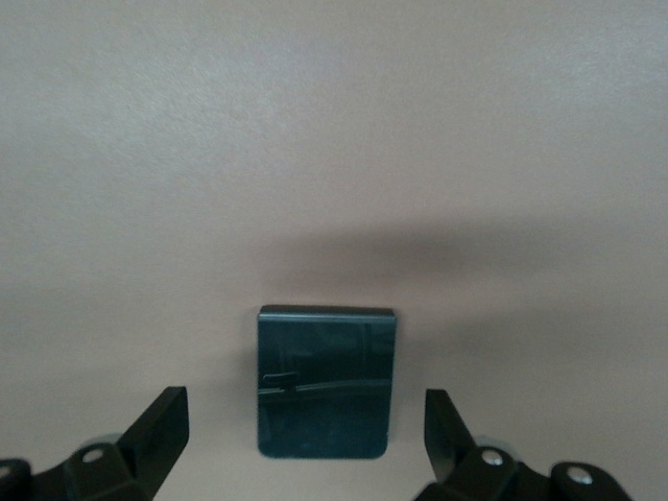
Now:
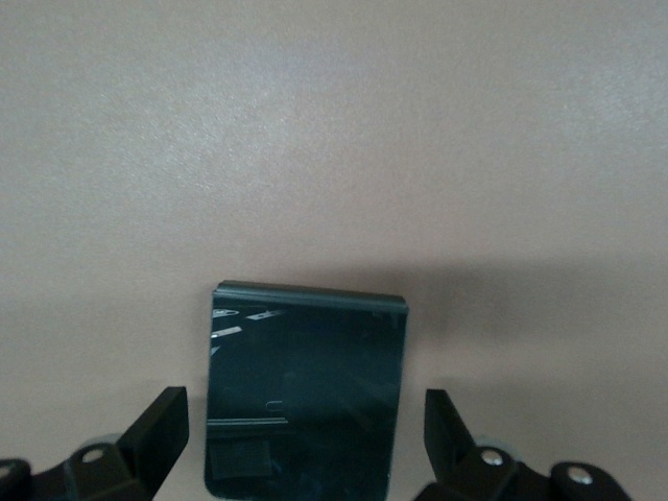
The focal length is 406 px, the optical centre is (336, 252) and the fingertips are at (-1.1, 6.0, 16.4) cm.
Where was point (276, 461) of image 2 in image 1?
[307, 423]
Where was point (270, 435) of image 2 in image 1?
[301, 401]
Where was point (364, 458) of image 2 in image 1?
[369, 421]
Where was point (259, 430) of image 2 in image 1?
[294, 401]
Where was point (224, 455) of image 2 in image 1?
[272, 416]
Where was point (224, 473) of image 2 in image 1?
[272, 432]
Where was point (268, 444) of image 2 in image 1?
[301, 410]
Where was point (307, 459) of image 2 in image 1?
[328, 421]
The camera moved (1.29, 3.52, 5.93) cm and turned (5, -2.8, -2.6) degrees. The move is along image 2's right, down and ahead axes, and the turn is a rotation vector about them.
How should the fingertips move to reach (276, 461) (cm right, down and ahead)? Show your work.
In image 1: (307, 423)
Lens distortion: small
With the camera's turn undone = (307, 423) rotated by (-5, 2.8, 2.6) degrees = (317, 465)
Disparity in x = 317 − 276 = 41 px
Pixels from centre = 317 − 336 = -19 px
Depth = (focal length × move right − pixels from centre × move ahead) ÷ disparity = (406 × 1.29 − (-19) × 5.93) ÷ 41 = (523.74 − (-112.67)) ÷ 41 = 636.41 ÷ 41 = 15.5 cm
Right of the camera = (x − centre x) × depth ÷ focal length = (276 − 336) × 15.5 ÷ 406 = -2.3 cm
Down from the camera = (y − centre y) × depth ÷ focal length = (461 − 252) × 15.5 ÷ 406 = 8.0 cm
Offset = (right, down, depth) − fingertips = (-2.3, 8.0, 15.5) − (-1.1, 6.0, 16.4) = (-1.2, 2.0, -0.9) cm
Between the fingers? no
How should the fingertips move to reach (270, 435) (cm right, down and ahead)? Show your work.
In image 1: (301, 401)
Lens distortion: small
With the camera's turn undone = (301, 401) rotated by (-5, 2.8, 2.6) degrees = (312, 441)
Disparity in x = 312 − 270 = 42 px
Pixels from centre = 312 − 336 = -24 px
Depth = (focal length × move right − pixels from centre × move ahead) ÷ disparity = (406 × 1.29 − (-24) × 5.93) ÷ 42 = (523.74 − (-142.32)) ÷ 42 = 666.06 ÷ 42 = 15.9 cm
Right of the camera = (x − centre x) × depth ÷ focal length = (270 − 336) × 15.9 ÷ 406 = -2.6 cm
Down from the camera = (y − centre y) × depth ÷ focal length = (435 − 252) × 15.9 ÷ 406 = 7.2 cm
Offset = (right, down, depth) − fingertips = (-2.6, 7.2, 15.9) − (-1.1, 6.0, 16.4) = (-1.5, 1.2, -0.5) cm
Between the fingers? maybe
